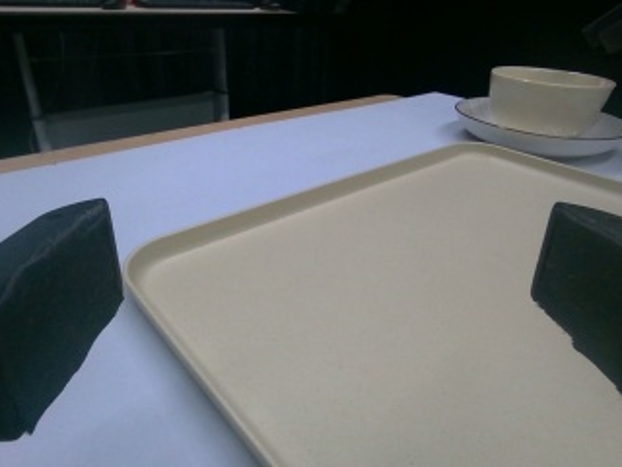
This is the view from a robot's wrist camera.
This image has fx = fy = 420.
Would you say the white saucer at (x=510, y=133) lies more than 100 cm from where the camera is?
a: Yes
b: No
b

Estimate, in the real 3D scene, the distance from point (x=496, y=215) to the white saucer at (x=510, y=133).
a: 55.4 cm
b: 15.0 cm
c: 28.8 cm
d: 7.8 cm
b

In terms of depth, which comes first from the camera: the large cream tray at (x=393, y=292) or the cream bowl at (x=551, y=96)?
a: the large cream tray
b: the cream bowl
a

Depth reading at point (x=218, y=327)?
a: 13.0 cm
b: 20.2 cm
b

is the camera less than 300 cm away from point (x=80, y=63)
a: Yes
b: No
a

Which would the camera see as farther away: point (x=533, y=179) or point (x=265, y=281)?
a: point (x=265, y=281)
b: point (x=533, y=179)
b

Tell me how far into the scene point (x=346, y=318) sits, measured from the camera.
a: 32.7 cm
b: 49.9 cm
c: 21.4 cm
c

